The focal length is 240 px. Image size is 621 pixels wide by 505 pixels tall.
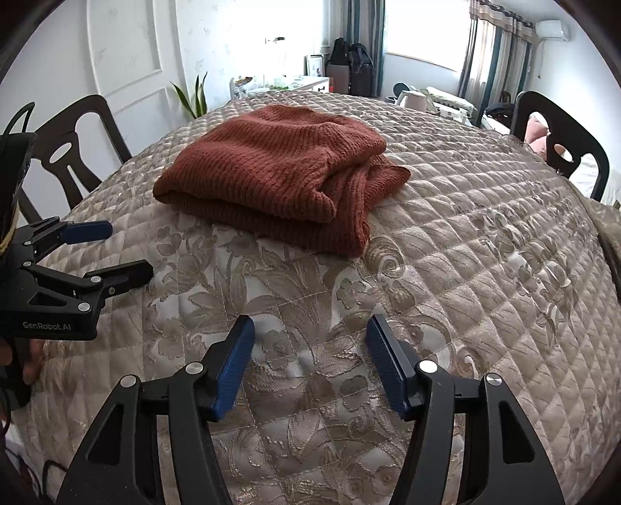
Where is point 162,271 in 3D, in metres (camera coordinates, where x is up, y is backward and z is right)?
(-0.007, -0.147, -0.104)

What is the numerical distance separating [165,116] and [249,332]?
1.665 metres

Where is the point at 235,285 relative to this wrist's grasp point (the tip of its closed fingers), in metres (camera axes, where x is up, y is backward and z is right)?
(0.022, -0.011, -0.046)

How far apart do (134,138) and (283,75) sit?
182.4 centimetres

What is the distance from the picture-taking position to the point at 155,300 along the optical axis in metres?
0.132

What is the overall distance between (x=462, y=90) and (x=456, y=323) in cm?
426.1

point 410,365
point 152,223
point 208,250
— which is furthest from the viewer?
point 152,223

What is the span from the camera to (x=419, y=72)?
8.525ft

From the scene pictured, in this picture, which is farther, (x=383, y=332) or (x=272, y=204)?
(x=272, y=204)

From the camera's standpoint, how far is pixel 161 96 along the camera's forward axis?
1018mm

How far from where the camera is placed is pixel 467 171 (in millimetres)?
238

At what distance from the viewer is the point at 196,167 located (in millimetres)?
147

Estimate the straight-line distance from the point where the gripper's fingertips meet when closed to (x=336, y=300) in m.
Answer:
0.020

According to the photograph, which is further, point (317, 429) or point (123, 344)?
point (123, 344)

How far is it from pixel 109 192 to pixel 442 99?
11.729 feet

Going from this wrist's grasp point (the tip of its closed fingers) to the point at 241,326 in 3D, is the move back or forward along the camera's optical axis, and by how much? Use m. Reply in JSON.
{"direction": "back", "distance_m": 0.024}

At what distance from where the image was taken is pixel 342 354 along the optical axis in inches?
4.48

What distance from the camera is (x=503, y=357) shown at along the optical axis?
103 mm

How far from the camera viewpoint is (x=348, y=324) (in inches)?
4.91

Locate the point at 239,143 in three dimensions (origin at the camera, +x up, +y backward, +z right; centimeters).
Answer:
(9.7, -17.3, -5.7)

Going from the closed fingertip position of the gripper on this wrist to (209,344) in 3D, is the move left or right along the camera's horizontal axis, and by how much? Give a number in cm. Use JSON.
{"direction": "left", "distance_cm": 5.5}

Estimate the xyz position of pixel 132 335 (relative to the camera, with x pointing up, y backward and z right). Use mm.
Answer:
(-47, -116, -112)

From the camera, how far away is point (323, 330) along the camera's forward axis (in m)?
0.122

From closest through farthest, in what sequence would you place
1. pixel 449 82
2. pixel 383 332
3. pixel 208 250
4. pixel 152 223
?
1. pixel 383 332
2. pixel 208 250
3. pixel 152 223
4. pixel 449 82

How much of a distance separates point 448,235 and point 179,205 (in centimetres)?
22.1

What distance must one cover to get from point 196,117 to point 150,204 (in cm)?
160.2

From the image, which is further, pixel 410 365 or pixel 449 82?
pixel 449 82
